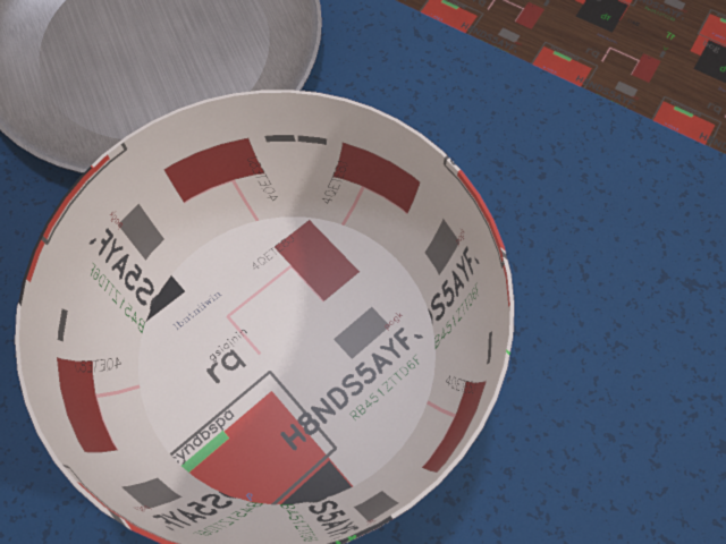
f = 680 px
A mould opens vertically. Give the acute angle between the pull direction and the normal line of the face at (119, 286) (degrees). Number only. 65
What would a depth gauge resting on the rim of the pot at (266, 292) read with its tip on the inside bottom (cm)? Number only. 7
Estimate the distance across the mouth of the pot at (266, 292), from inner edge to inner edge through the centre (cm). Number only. 16
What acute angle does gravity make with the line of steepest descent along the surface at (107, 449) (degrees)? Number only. 18
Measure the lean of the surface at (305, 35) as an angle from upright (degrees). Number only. 63
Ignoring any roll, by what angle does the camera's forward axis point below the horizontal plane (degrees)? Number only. 68
